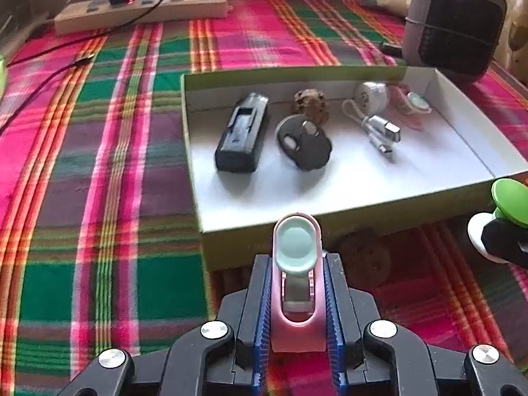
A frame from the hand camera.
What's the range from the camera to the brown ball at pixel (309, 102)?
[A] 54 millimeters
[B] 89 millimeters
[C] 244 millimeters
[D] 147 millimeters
[C]
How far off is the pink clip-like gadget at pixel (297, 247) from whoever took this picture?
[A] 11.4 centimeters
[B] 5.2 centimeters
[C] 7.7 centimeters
[A]
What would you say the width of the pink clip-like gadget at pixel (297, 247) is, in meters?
0.017 meters.
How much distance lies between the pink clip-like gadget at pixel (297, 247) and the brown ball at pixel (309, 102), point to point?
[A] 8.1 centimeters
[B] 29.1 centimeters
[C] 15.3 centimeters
[C]
